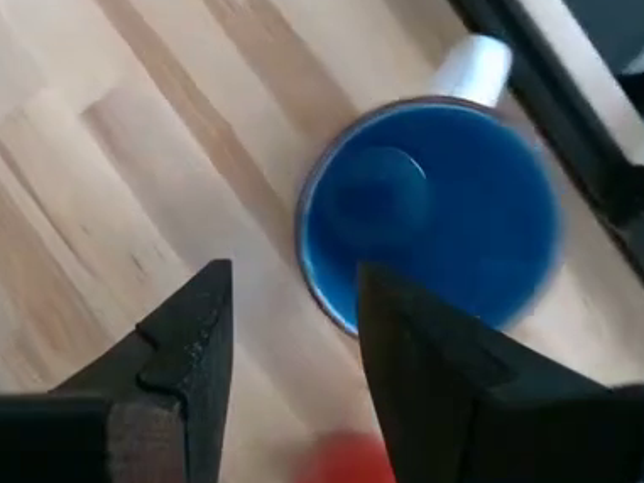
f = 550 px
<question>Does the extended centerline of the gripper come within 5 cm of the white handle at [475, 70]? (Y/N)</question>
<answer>N</answer>
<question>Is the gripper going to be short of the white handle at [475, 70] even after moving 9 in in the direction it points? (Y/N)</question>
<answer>N</answer>
